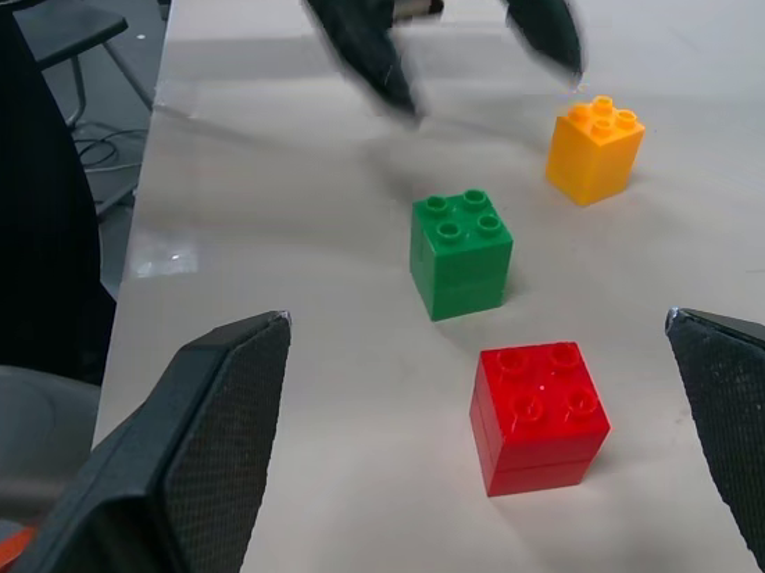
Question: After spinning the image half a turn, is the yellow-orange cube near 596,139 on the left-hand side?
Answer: Yes.

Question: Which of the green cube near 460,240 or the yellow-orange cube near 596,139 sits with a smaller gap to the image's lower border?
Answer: The green cube.

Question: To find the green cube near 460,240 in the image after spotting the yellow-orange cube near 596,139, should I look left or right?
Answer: Left.

